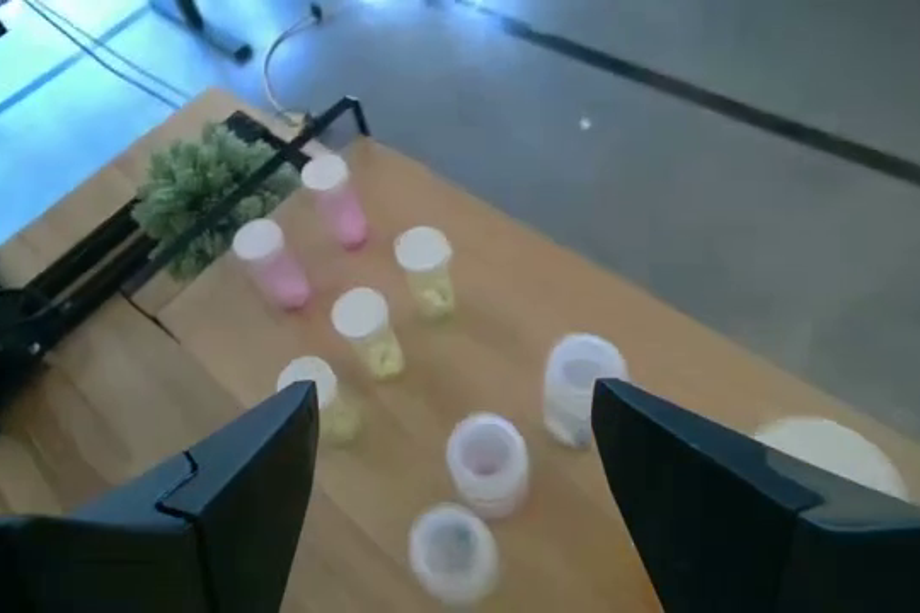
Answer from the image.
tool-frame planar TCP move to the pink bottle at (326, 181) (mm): left: 58, up: 13
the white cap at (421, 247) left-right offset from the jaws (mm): left: 5
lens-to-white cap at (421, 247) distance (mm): 275
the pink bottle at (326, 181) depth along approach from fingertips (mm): 220
